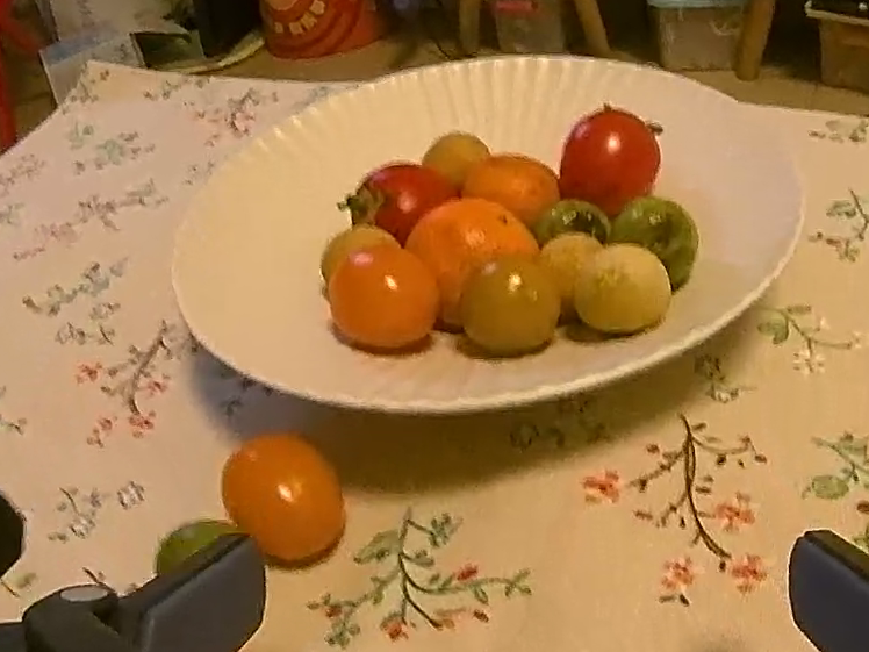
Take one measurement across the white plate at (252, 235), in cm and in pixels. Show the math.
Physical size ≈ 20.3 cm
Edge pixels: (173, 276), (801, 191)
Size in the image = √((801 - 173)² + (276 - 191)²) = 634 px
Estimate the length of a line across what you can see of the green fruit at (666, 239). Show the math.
Physical size ≈ 2.5 cm
Edge pixels: (625, 208), (694, 261)
Size in the image = √((694 - 625)² + (261 - 208)²) = 87 px
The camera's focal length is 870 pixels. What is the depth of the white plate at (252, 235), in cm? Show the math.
Distance from the camera = focal length · physical size / size in the image = 870 · 20.3 / 634 = 27.9 cm
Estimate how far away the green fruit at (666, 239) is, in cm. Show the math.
Distance from the camera = focal length · physical size / size in the image = 870 · 2.5 / 87 = 25.0 cm
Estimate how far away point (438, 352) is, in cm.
25.3
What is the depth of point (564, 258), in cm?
25.3
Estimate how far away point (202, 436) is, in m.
0.267
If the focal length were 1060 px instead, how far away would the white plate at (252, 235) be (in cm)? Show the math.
Distance from the camera = focal length · physical size / size in the image = 1060 · 20.3 / 634 = 33.9 cm
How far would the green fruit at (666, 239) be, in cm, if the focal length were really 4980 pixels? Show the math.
Distance from the camera = focal length · physical size / size in the image = 4980 · 2.5 / 87 = 143.1 cm
